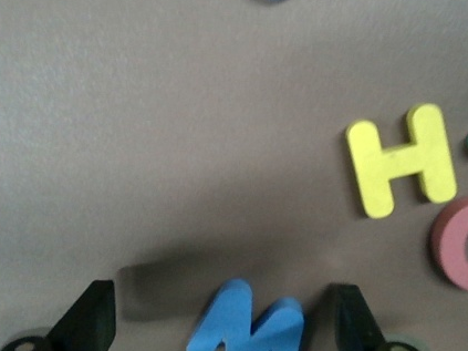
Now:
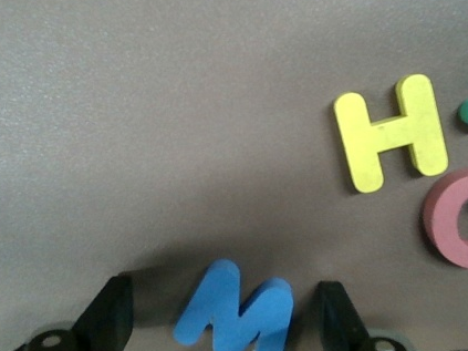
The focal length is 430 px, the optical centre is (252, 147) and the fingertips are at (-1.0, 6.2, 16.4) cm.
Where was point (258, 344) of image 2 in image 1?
out of view
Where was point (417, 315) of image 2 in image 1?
[425, 334]
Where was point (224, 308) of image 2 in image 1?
[236, 326]
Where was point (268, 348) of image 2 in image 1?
out of view
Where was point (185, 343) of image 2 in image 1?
out of view
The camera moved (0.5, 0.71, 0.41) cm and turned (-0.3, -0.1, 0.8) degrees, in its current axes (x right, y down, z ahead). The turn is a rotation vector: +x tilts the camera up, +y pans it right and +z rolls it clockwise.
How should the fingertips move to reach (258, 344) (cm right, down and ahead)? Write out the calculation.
Match in image 1: out of view, so can't triangulate
Estimated depth ≈ 14.4 cm
Right of the camera = (x - centre x) · depth / focal length = (258 - 252) · 14.4 / 430 = 0.2 cm
Down from the camera = (y - centre y) · depth / focal length = (344 - 147) · 14.4 / 430 = 6.6 cm
Offset = (right, down, depth) - fingertips = (0.2, 6.6, 14.4) - (-1.0, 6.2, 16.4) = (1.2, 0.4, -2.0) cm
Would the fingertips close on that exact spot? yes
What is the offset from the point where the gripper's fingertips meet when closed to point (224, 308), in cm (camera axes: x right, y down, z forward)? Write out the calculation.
Match in image 1: (236, 326)
Lens distortion: small
With the camera's turn undone = (236, 326) rotated by (0.3, 0.1, -0.8) degrees = (239, 324)
Shift in y = 324 - 308 = 16 px
Pixels from centre = 324 - 147 = 177 px
Depth = (focal length · move down - pixels from centre · move ahead) / shift = (430 · 0.71 - 177 · 0.41) / 16 = (305.3 - 72.57) / 16 = 232.73 / 16 = 14.5 cm
Right of the camera = (x - centre x) · depth / focal length = (224 - 252) · 14.5 / 430 = -0.9 cm
Down from the camera = (y - centre y) · depth / focal length = (308 - 147) · 14.5 / 430 = 5.4 cm
Offset = (right, down, depth) - fingertips = (-0.9, 5.4, 14.5) - (-1.0, 6.2, 16.4) = (0.1, -0.8, -1.9) cm
Would the fingertips close on that exact spot? yes
